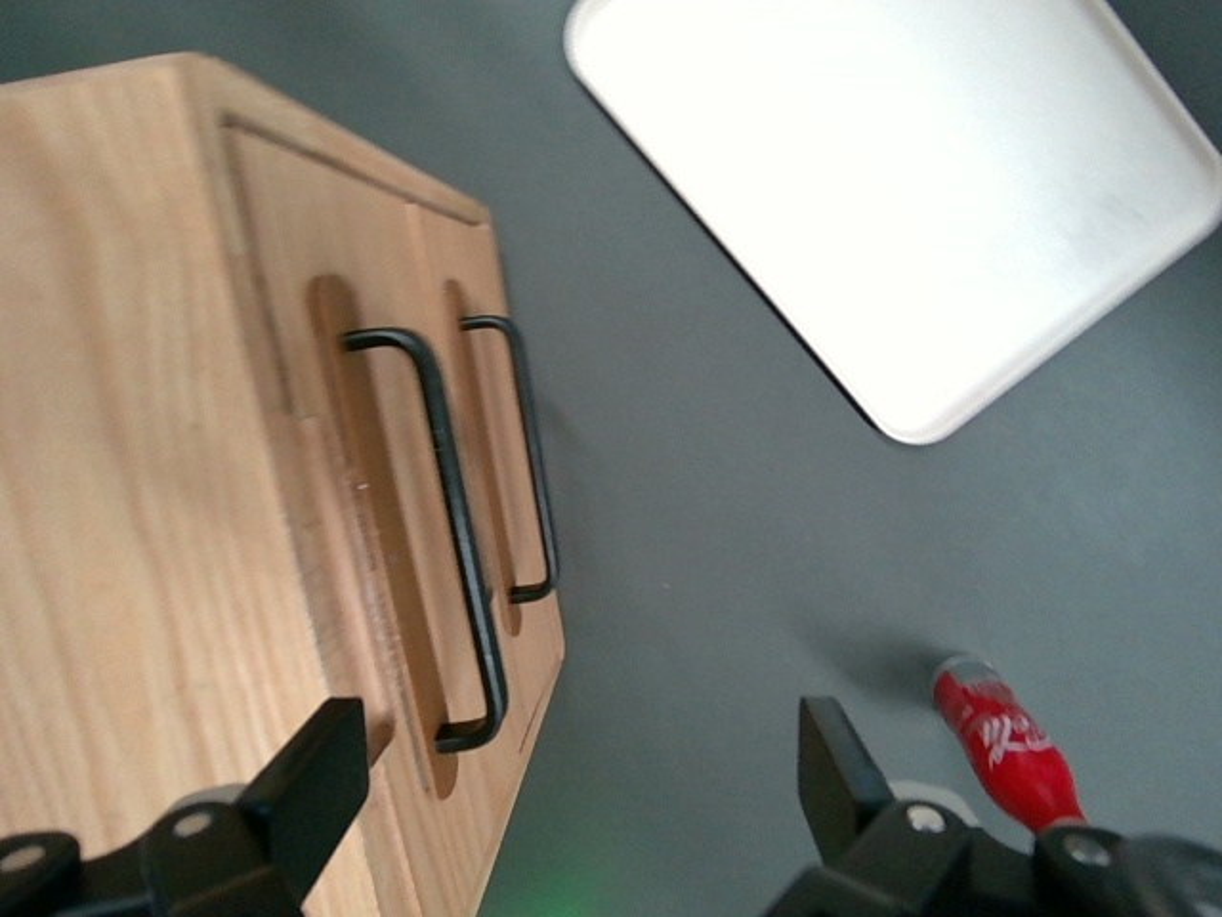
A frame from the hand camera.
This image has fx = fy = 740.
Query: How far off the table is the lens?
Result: 54 cm
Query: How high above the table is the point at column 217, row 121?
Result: 33 cm
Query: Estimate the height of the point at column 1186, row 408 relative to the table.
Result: 0 cm
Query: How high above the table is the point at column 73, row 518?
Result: 34 cm
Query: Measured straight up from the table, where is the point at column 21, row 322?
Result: 34 cm
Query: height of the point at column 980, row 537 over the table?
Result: 0 cm
